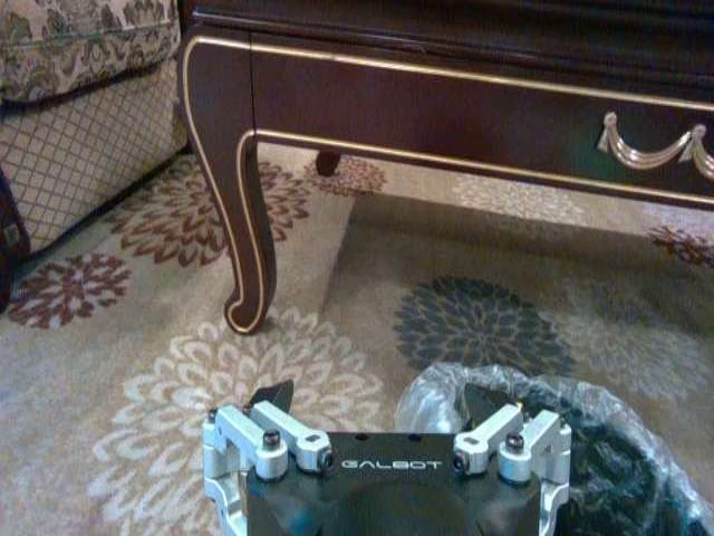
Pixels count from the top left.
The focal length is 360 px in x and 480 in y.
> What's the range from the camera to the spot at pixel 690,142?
505 millimetres
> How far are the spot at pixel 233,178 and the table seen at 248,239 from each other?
92 millimetres
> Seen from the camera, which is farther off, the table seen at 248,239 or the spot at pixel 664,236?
the spot at pixel 664,236
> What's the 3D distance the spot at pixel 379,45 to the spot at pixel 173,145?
974 millimetres
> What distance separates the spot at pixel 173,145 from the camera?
1235 millimetres
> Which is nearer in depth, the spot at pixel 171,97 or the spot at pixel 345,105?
the spot at pixel 345,105
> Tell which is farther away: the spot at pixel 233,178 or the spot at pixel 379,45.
the spot at pixel 233,178
